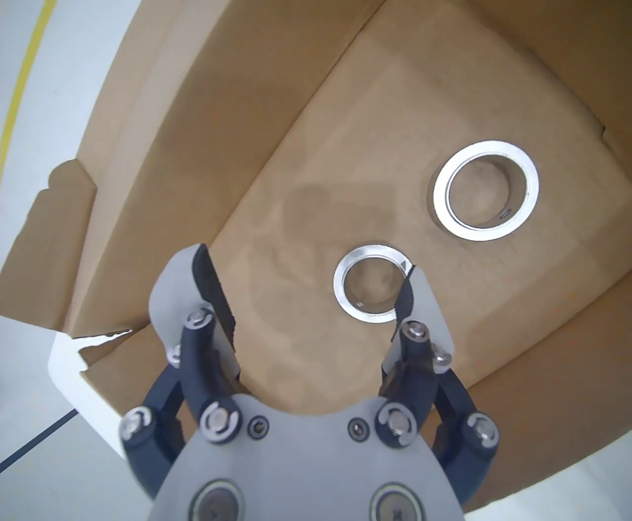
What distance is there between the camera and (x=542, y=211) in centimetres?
11.8

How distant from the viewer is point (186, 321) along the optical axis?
3.28 inches

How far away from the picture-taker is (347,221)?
14.7cm

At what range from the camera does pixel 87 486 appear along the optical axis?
0.42 m

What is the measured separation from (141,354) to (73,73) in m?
0.37

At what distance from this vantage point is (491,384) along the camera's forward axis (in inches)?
5.64

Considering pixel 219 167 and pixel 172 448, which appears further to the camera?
pixel 219 167

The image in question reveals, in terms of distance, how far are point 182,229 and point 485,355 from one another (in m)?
0.21

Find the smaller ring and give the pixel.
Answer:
(340, 287)

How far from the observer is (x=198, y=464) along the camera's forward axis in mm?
51

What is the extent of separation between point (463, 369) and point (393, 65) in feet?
0.61

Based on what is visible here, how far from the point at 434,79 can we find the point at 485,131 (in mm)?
38

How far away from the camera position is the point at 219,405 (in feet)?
0.20

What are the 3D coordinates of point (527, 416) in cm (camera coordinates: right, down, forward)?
(11.6, 8.1, 11.5)

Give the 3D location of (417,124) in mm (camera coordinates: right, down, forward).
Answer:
(59, -75, 124)

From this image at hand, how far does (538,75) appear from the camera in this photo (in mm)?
104

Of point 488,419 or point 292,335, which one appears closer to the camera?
point 488,419

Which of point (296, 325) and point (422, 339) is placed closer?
point (422, 339)
